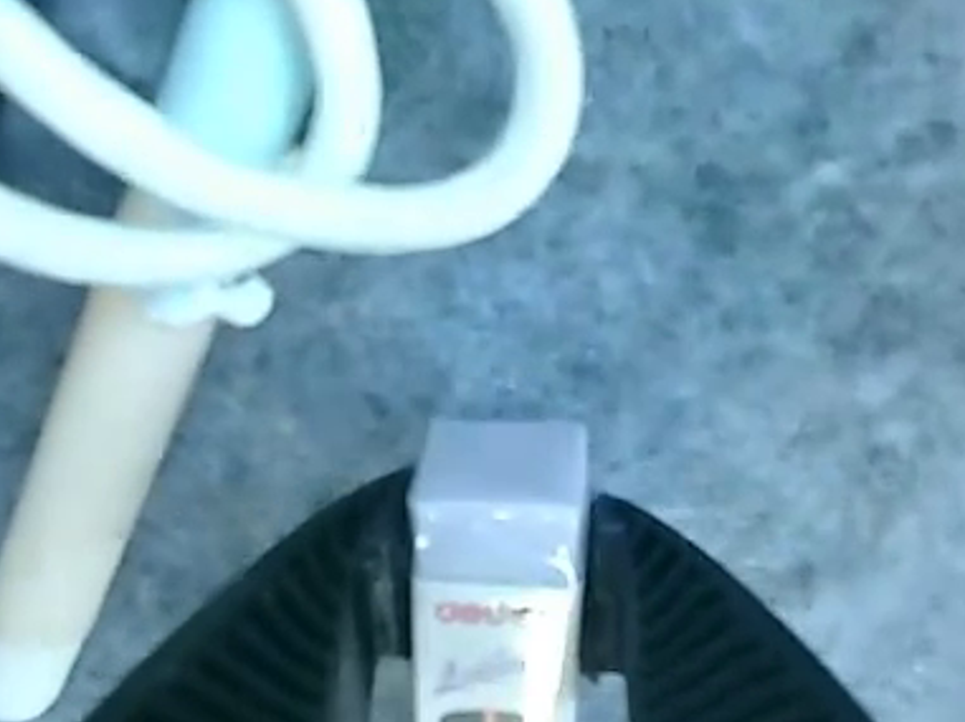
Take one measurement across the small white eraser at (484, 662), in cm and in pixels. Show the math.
Real span ≈ 1.7 cm
Edges: (411, 662), (576, 662)
Span in pixels = 576 - 411 = 165 px
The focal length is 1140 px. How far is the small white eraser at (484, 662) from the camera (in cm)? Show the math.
Depth = focal length · real span / span in pixels = 1140 · 1.7 / 165 = 11.7 cm
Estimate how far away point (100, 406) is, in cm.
11.5
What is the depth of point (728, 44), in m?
0.105
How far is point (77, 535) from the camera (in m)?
0.123
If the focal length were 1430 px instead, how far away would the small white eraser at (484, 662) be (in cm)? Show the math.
Depth = focal length · real span / span in pixels = 1430 · 1.7 / 165 = 14.7 cm
